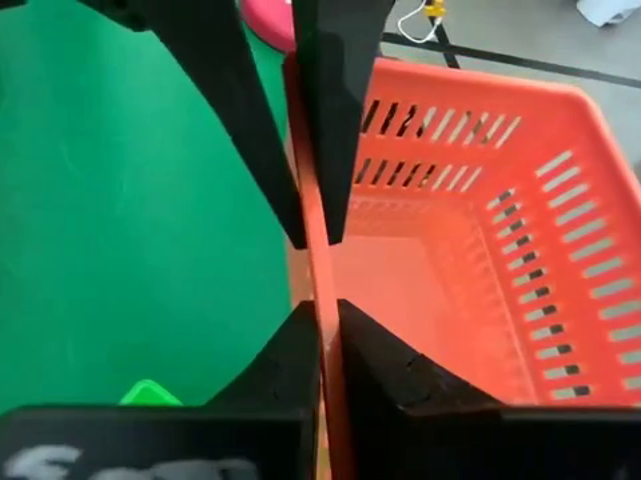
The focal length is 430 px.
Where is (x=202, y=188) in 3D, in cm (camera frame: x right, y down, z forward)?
(-10.7, -4.6, 38.2)

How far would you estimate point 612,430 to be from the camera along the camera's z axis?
37 mm

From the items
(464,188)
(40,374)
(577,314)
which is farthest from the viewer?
(40,374)

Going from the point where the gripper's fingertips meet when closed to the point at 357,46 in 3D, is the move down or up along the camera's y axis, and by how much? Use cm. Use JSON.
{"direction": "up", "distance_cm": 6.1}

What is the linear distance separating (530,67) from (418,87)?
8.515 feet

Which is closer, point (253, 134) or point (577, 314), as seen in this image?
point (253, 134)

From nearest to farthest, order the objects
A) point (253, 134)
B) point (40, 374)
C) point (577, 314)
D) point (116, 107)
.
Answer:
point (253, 134)
point (577, 314)
point (40, 374)
point (116, 107)

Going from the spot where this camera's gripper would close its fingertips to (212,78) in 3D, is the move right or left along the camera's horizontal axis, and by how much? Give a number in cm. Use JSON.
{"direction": "left", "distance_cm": 2.3}

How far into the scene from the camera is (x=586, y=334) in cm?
15.7

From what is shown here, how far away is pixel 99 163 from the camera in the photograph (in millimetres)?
357

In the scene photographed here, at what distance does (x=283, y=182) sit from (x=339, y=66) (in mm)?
29

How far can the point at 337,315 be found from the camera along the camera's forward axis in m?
0.093

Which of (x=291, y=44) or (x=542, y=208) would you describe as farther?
(x=291, y=44)

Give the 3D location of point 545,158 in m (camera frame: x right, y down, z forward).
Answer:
(0.083, -0.031, 0.170)

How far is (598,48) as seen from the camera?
2.721 meters

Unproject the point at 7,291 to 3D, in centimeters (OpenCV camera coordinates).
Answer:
(-22.3, 3.7, 28.7)

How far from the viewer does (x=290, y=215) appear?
109 mm

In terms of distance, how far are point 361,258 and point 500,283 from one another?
5.9 cm

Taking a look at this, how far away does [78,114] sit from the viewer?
14.63 inches

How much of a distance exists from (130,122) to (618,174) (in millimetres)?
372

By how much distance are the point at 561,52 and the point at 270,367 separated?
3.009m

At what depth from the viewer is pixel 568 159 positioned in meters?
0.165

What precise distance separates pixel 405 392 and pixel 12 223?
35.0 cm

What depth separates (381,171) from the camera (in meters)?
0.170

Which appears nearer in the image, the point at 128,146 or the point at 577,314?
the point at 577,314

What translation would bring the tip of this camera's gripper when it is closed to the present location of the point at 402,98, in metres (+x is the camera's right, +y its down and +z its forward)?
(0.026, -0.066, 0.034)

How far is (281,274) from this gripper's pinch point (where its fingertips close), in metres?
0.266
